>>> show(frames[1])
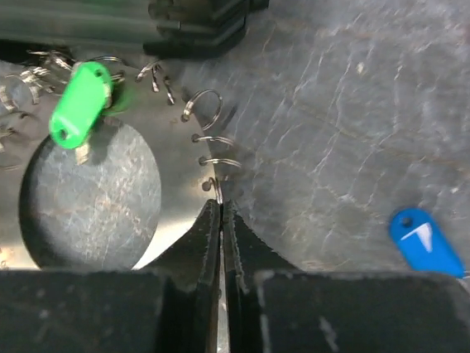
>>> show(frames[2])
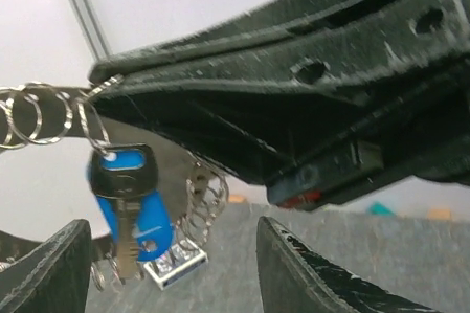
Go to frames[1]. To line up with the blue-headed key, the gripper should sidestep right.
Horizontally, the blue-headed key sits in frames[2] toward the left.
